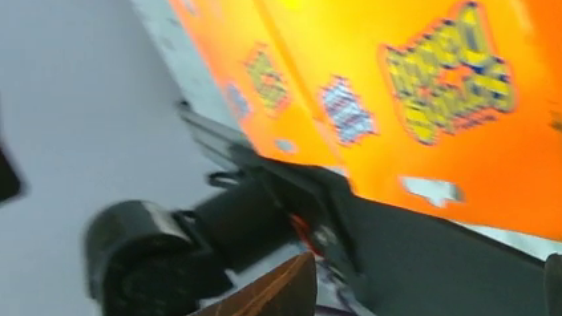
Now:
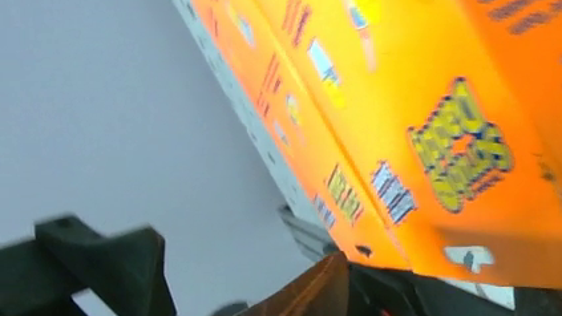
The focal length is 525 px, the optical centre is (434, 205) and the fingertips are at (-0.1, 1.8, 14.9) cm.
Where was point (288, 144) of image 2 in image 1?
[197, 15]
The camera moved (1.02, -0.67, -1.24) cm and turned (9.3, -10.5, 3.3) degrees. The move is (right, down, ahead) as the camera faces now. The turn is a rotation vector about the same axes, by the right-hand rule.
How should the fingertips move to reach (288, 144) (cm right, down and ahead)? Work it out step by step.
Match in image 1: (197, 15)
Lens distortion: small, but the parallax is too slight for a reliable depth
Depth by eye ≈ 24.1 cm
Right of the camera = (x - centre x) * depth / focal length = (288 - 434) * 24.1 / 525 = -6.7 cm
Down from the camera = (y - centre y) * depth / focal length = (144 - 205) * 24.1 / 525 = -2.8 cm
From the fingertips = (right, down, depth) - fingertips = (-6.7, -2.8, 24.1) - (-0.1, 1.8, 14.9) = (-6.6, -4.6, 9.2) cm
Between the fingers? no
